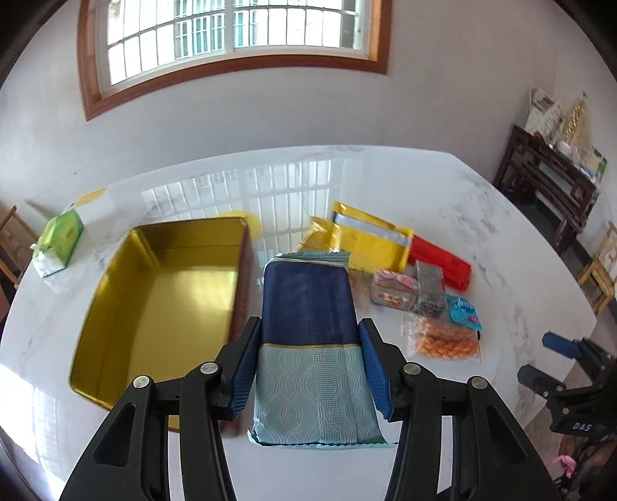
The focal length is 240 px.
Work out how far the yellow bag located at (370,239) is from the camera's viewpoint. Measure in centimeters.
I'd say 25.8 cm.
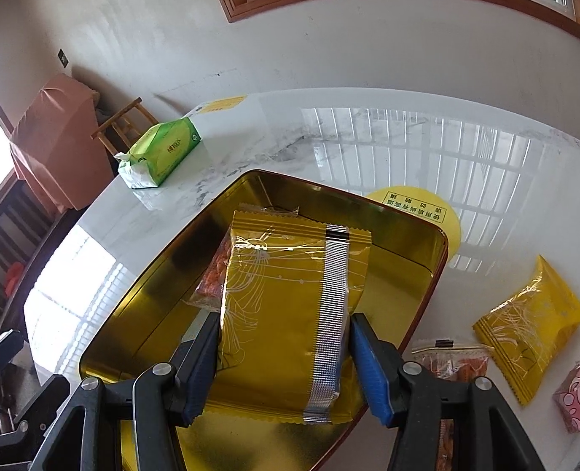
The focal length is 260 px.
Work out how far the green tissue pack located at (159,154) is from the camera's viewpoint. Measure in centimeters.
I'd say 36.4 cm.
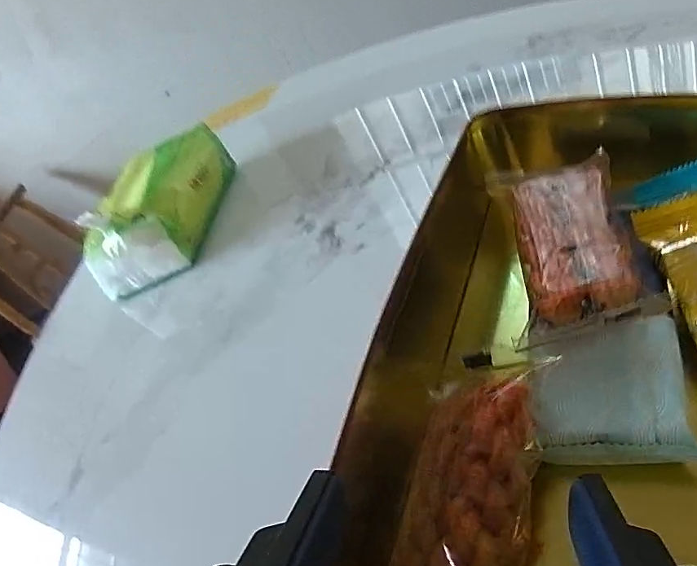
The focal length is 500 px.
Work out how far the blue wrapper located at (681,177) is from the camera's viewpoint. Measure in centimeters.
I'd say 17.3 cm.
